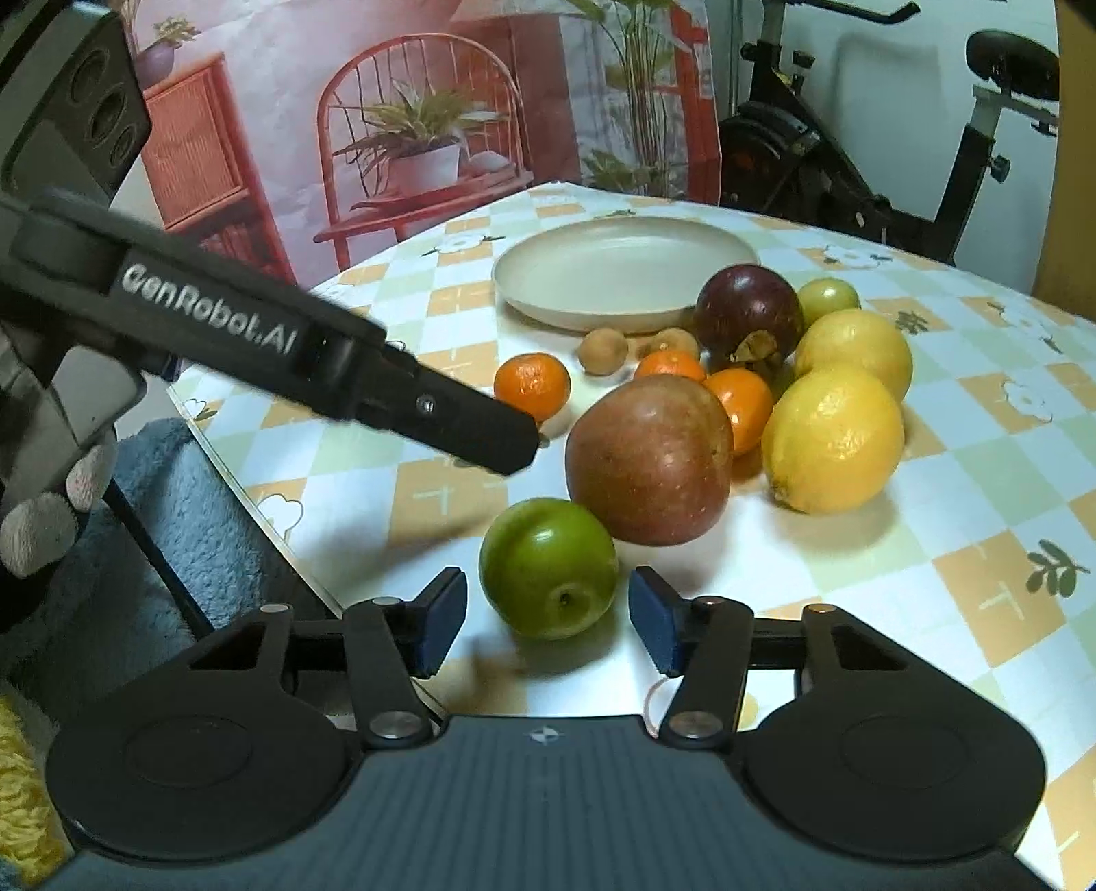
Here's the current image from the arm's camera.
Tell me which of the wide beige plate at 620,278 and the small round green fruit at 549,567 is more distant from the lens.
That would be the wide beige plate.
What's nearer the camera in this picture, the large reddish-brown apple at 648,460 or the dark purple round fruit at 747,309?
That's the large reddish-brown apple.
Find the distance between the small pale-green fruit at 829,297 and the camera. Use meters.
Maybe 0.241m.
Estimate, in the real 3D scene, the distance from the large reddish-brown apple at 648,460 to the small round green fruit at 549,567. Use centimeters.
Somewhere around 4.5cm.
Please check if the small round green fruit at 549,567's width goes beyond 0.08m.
No.
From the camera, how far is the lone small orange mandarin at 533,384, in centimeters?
About 23.5cm.
